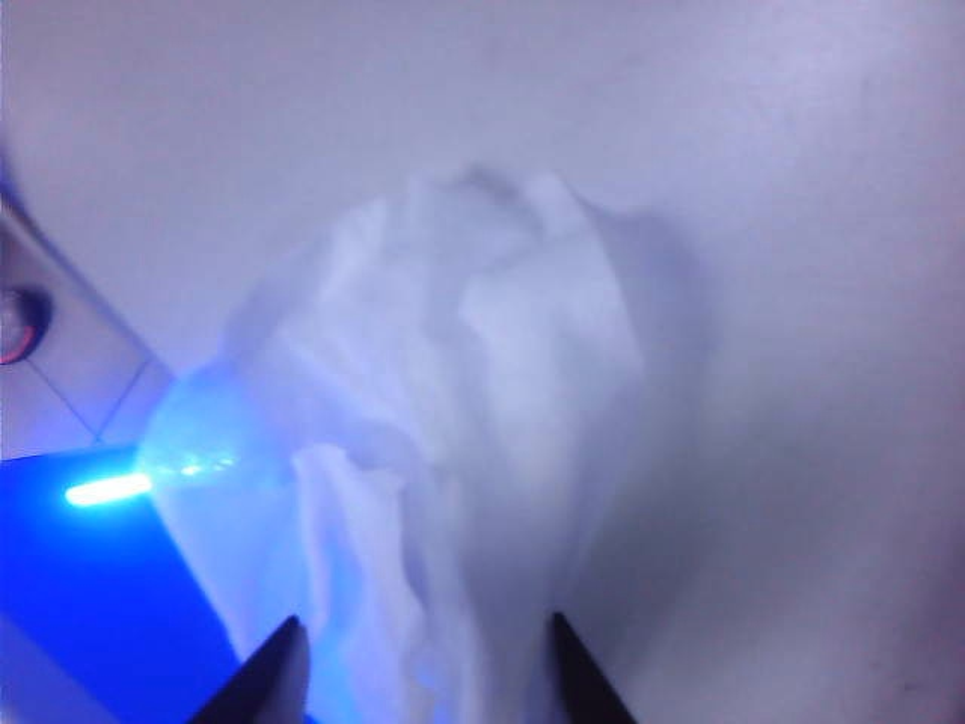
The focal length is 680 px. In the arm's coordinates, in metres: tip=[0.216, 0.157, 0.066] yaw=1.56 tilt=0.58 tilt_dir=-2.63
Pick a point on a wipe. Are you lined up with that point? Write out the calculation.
Wipe: pixel (454, 350)
Where the gripper would land: (517, 534)
Offset right in the image: about -0.006 m
Offset up in the image: about 0.038 m
Image right, in the arm's axes = (cos(yaw), sin(yaw)) = (cos(1.56), sin(1.56)) = (0.011, 1.000)
Image up, in the arm's axes = (-sin(yaw), cos(yaw)) = (-1.000, 0.011)
Move = offset right * image right + offset up * image up = -0.006 * (0.011, 1.000) + 0.038 * (-1.000, 0.011) = (-0.038, -0.006) m
Goal = tip + move = (0.216, 0.157) + (-0.038, -0.006) = (0.178, 0.151) m
Length of the move = sqrt((-0.038)^2 + (-0.006)^2) = 0.038 m
Lined up (within 0.02 m)? 0.038 >= 0.02, so no
